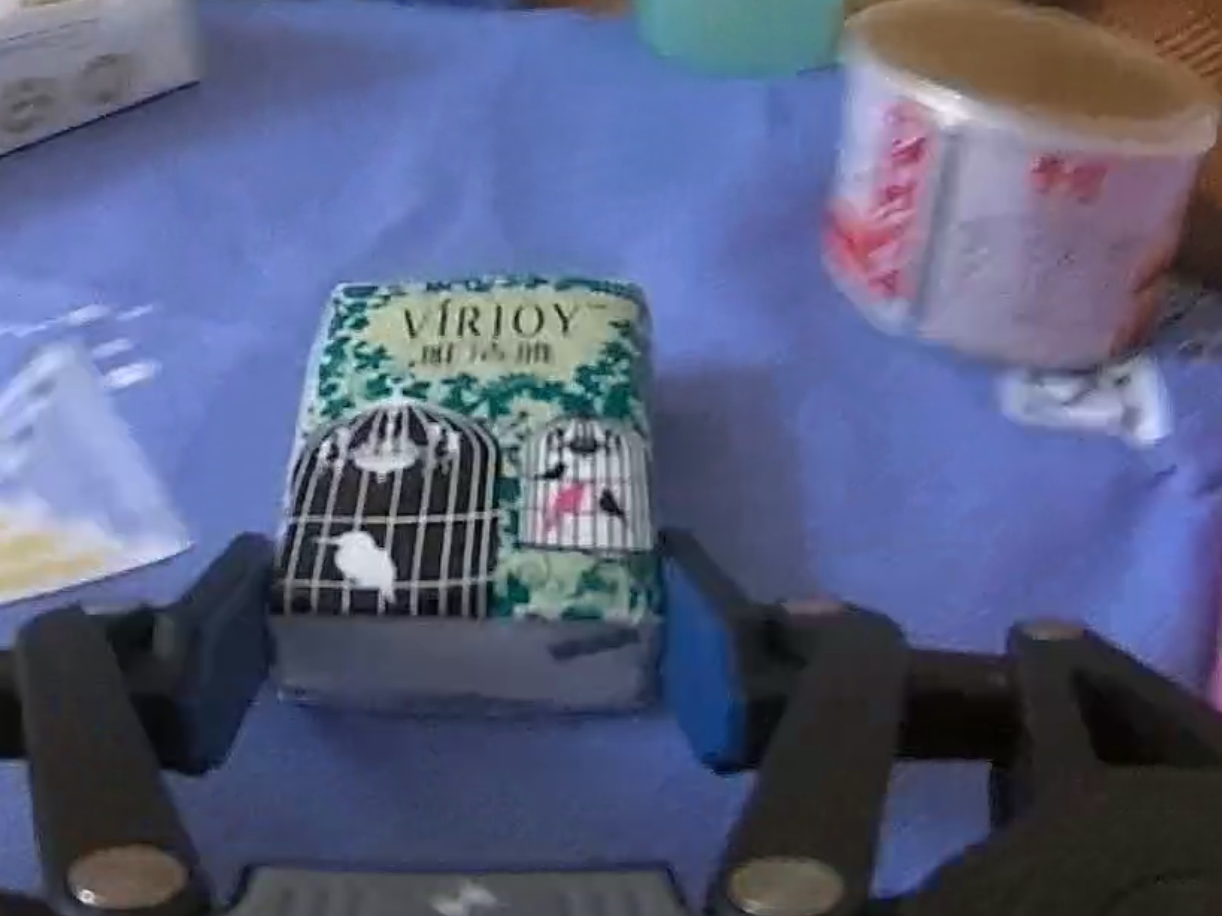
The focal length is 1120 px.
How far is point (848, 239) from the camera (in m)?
0.240
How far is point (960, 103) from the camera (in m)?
0.201
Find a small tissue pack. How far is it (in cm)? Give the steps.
Pixel: (473, 451)
Edge pixels: (287, 493), (651, 493)
Size in pixels = 651 - 287 = 364 px
Actual size ≈ 4.6 cm
Distance from the camera = focal length * actual size / size in pixels = 1120 * 4.6 / 364 = 14.2 cm
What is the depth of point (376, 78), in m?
0.352
